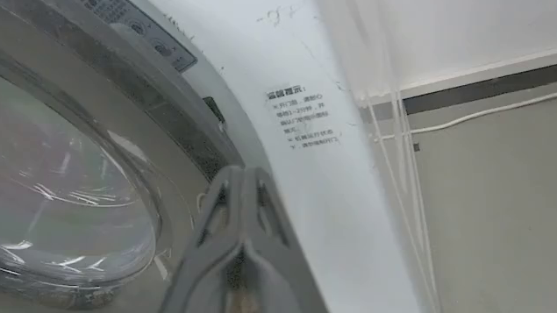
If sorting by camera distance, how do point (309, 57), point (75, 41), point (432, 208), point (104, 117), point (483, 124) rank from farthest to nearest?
point (483, 124) → point (432, 208) → point (309, 57) → point (104, 117) → point (75, 41)

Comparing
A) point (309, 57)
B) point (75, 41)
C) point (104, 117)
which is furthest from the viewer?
point (309, 57)

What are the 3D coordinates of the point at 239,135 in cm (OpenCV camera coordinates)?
(-2.5, -1.3, 26.3)

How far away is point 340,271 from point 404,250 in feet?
0.185

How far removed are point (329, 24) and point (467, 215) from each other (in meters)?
0.594

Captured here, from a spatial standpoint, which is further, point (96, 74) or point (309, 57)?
point (309, 57)

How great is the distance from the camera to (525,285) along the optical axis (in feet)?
2.022

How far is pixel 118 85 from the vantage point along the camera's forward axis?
18.4cm

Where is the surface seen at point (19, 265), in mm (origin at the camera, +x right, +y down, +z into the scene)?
(-288, 122, 452)

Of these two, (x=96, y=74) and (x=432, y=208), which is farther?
(x=432, y=208)

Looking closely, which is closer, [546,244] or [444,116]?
[546,244]

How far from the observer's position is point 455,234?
0.706m

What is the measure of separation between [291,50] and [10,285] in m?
0.426

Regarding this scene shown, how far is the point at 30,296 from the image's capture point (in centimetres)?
44.9

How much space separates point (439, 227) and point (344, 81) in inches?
21.94

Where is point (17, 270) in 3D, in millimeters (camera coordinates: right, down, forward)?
(-289, 127, 450)

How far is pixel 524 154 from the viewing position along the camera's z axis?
30.09 inches

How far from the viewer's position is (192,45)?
0.757ft

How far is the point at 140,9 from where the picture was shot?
216 millimetres

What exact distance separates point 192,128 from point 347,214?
15.3 cm

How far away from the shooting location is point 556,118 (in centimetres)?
79.0

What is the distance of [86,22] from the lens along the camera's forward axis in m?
0.173

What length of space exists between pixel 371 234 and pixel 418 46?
58.7 centimetres
